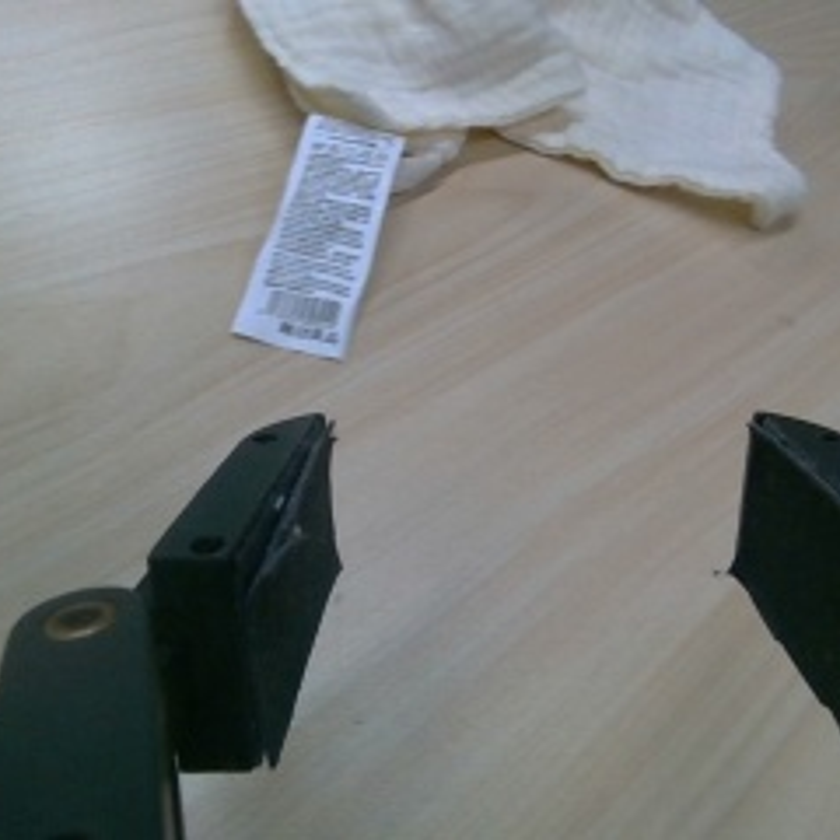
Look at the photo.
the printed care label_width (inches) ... 1
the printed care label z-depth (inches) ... 8
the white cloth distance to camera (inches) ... 12
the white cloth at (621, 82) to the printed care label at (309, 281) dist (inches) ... 7
